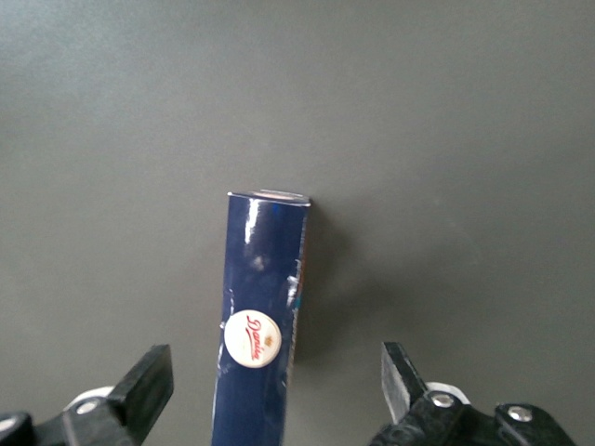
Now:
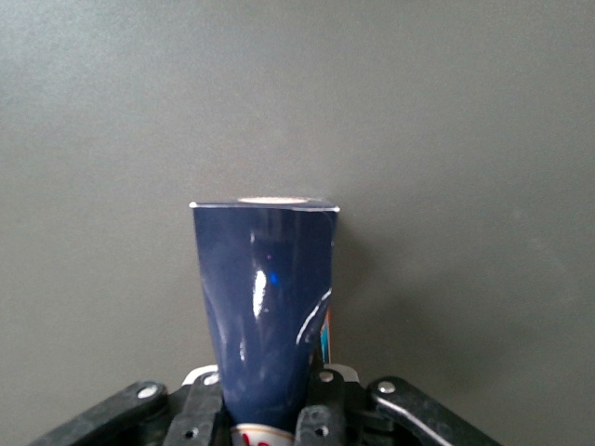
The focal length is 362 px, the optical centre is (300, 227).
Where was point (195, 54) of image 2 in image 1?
[203, 87]
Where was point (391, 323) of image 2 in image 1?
[348, 281]
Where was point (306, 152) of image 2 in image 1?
[284, 158]
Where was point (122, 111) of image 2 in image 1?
[150, 128]
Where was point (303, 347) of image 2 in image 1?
moved
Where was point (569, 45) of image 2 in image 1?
[471, 80]
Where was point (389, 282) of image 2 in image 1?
[346, 251]
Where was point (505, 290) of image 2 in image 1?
[429, 256]
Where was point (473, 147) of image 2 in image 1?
[405, 153]
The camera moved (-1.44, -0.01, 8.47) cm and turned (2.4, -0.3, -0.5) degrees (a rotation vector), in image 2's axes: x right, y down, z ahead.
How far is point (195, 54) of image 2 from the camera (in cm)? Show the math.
Match in image 1: (203, 87)
Lens distortion: small
Corrected for the turn = (203, 87) rotated by (-2.4, 0.3, 0.5) degrees = (208, 104)
Parallax in y = 104 − 54 = 50 px
Pixels from centre = 104 − 227 = -123 px
Depth = (focal length × move down − pixels from centre × move ahead) ÷ parallax = (362 × (-0.01) − (-123) × 8.47) ÷ 50 = (-3.62 − (-1041.81)) ÷ 50 = 1038.19 ÷ 50 = 20.8 cm
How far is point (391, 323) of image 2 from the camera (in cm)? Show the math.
Match in image 1: (348, 281)
Lens distortion: small
Corrected for the turn = (348, 281) rotated by (-2.4, 0.3, 0.5) degrees = (350, 297)
Parallax in x = 350 − 391 = -41 px
Pixels from centre = 350 − 300 = 50 px
Depth = (focal length × move right − pixels from centre × move ahead) ÷ parallax = (362 × (-1.44) − 50 × 8.47) ÷ (-41) = (-521.28 − 423.5) ÷ (-41) = -944.78 ÷ (-41) = 23.0 cm
